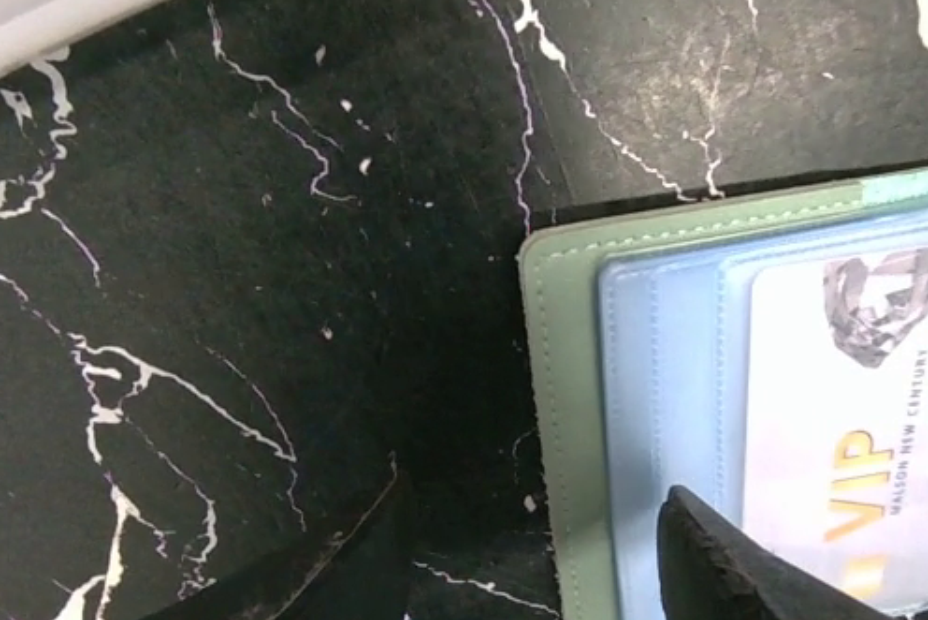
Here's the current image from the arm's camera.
sideways offset the pale VIP card at pixel (x=867, y=409) vs gripper
Answer in a sentence.
It comes to 6.4 centimeters right.
How much farther forward along the tool axis is the pale VIP card at pixel (x=867, y=409) than the fingertips? Tell me briefly.
About 1.5 centimeters.
